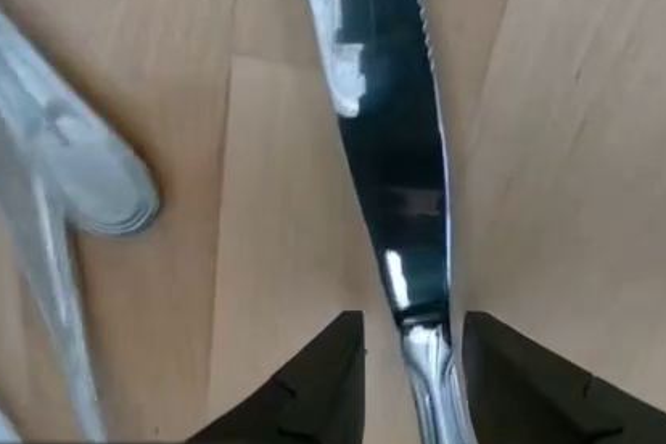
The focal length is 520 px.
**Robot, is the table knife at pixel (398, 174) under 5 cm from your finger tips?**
Yes

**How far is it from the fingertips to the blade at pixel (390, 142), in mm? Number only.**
41

